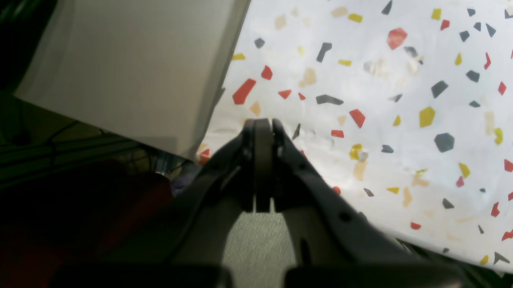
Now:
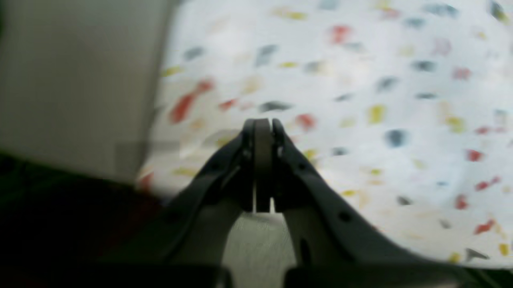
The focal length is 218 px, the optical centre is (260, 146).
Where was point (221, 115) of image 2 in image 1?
[277, 103]
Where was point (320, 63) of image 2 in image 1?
[373, 63]
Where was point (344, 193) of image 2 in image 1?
[387, 191]
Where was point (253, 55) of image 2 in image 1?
[313, 51]
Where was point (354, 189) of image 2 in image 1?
[399, 187]
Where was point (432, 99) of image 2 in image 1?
[476, 107]
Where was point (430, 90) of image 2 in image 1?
[475, 98]
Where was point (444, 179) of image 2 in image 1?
[485, 186]
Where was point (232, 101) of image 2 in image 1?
[289, 91]
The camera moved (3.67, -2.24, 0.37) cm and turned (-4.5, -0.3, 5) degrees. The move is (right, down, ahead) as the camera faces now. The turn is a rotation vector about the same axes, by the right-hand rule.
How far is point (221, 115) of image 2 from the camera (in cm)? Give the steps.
Same point in image 1: (277, 103)
Lens distortion: small
With the camera's turn undone = (277, 103) rotated by (4.5, 0.3, -5) degrees = (274, 83)
Parallax in x = 274 - 221 = 53 px
Pixels from centre = 274 - 260 = 14 px
Depth = (focal length * move right - pixels from centre * move ahead) / parallax = (218 * 3.67 - 14 * 0.37) / 53 = (800.06 - 5.18) / 53 = 794.88 / 53 = 15.0 cm
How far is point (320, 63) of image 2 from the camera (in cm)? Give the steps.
Same point in image 1: (373, 63)
Lens distortion: small
With the camera's turn undone = (373, 63) rotated by (4.5, 0.3, -5) degrees = (370, 32)
Parallax in x = 370 - 320 = 50 px
Pixels from centre = 370 - 260 = 110 px
Depth = (focal length * move right - pixels from centre * move ahead) / parallax = (218 * 3.67 - 110 * 0.37) / 50 = (800.06 - 40.7) / 50 = 759.36 / 50 = 15.2 cm
